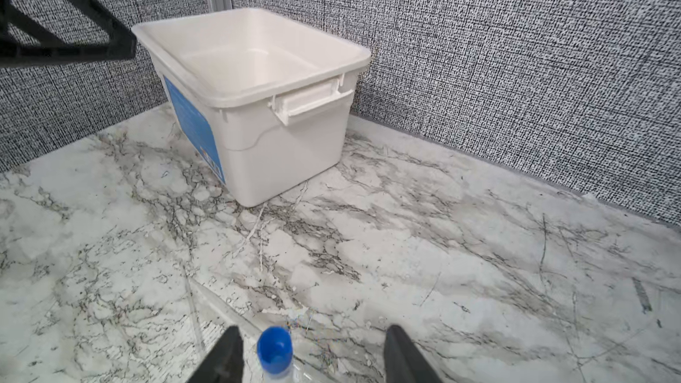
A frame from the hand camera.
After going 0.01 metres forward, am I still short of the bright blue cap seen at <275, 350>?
yes
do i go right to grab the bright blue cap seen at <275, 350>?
no
